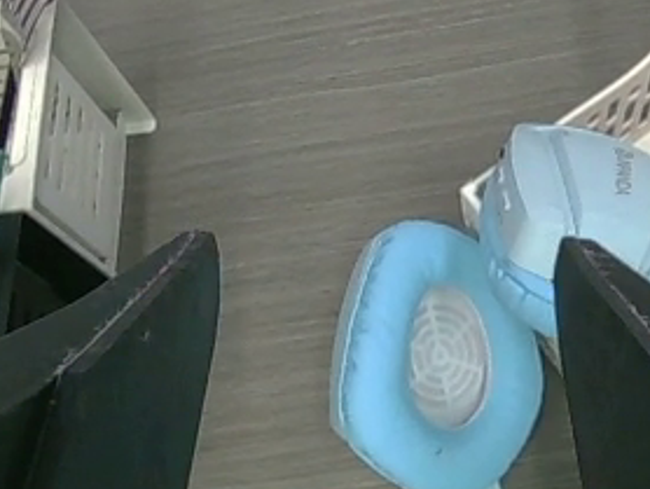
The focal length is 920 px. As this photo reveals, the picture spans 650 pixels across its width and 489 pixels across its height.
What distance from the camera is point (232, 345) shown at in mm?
484

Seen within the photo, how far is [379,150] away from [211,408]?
0.162 metres

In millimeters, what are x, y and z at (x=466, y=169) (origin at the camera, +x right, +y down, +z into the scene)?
(77, -41, 492)

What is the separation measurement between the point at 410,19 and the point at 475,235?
0.168 metres

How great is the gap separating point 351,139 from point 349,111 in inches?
0.71

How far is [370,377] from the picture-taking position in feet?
1.252

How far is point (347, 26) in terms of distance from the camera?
0.538m

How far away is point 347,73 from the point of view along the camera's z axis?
1.730ft

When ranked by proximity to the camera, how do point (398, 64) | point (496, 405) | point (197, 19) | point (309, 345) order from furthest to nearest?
1. point (197, 19)
2. point (398, 64)
3. point (309, 345)
4. point (496, 405)

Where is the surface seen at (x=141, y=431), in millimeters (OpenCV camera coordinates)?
(-21, 22, 112)

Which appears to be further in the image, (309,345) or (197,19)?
(197,19)

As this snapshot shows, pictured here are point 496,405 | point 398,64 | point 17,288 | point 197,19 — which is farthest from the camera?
point 197,19

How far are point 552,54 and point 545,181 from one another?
0.684 feet

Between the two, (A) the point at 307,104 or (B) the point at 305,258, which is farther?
(A) the point at 307,104

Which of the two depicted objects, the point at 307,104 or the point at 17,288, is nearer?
the point at 17,288

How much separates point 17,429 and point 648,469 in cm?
6.2

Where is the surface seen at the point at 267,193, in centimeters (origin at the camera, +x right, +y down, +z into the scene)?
(-3.1, -2.9, 51.0)

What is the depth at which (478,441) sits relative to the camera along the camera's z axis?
39.6cm

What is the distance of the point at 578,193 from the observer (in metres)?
0.312

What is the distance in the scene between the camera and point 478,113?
0.502 m

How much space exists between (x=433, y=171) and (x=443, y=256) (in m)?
0.106

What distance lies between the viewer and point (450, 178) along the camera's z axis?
0.492 m

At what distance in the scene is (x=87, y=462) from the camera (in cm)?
9.4
